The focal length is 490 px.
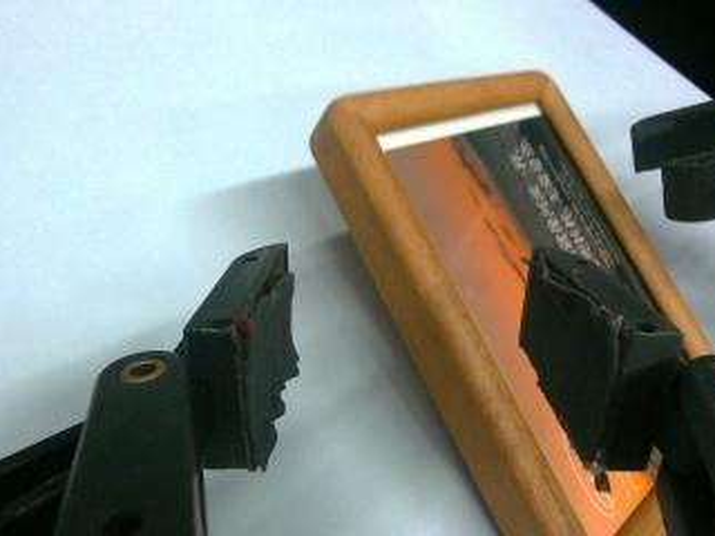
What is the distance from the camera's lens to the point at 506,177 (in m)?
0.179

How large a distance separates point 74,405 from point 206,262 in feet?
0.205

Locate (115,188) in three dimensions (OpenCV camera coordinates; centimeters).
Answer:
(-9.1, -3.0, 18.4)

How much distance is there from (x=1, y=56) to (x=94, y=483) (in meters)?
0.225

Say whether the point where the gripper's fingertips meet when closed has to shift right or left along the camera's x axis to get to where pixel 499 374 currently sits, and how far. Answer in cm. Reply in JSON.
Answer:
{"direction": "right", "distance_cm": 3.0}

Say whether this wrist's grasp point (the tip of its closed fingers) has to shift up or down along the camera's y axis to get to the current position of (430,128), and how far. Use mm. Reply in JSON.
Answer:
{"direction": "up", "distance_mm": 57}

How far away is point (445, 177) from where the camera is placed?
0.165 meters

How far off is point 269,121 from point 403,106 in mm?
91

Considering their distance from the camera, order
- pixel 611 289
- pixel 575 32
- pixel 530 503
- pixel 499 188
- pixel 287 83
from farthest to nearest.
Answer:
pixel 575 32
pixel 287 83
pixel 499 188
pixel 530 503
pixel 611 289

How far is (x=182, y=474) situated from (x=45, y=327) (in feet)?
0.398

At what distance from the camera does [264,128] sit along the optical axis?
0.228 m

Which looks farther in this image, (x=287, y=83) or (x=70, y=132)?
(x=287, y=83)

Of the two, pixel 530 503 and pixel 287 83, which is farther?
pixel 287 83

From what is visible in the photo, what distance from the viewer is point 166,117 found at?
21.3 cm

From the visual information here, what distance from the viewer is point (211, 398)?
0.251 feet

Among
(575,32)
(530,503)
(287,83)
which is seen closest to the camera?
(530,503)

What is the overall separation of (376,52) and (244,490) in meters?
0.257

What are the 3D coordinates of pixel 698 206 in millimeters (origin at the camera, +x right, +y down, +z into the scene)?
(123, -22, 172)

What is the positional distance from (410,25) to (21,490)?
1.119 ft

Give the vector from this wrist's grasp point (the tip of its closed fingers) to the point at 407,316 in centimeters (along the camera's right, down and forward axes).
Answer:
(0.4, 0.7, 3.2)

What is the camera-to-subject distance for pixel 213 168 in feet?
0.668

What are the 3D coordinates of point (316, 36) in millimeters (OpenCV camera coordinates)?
(-24, -137, 287)

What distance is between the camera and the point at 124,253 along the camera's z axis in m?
0.169

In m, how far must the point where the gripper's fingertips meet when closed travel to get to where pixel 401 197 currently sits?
0.044

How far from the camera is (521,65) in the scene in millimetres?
348

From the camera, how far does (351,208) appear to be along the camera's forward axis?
0.496ft

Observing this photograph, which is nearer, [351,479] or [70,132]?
[351,479]
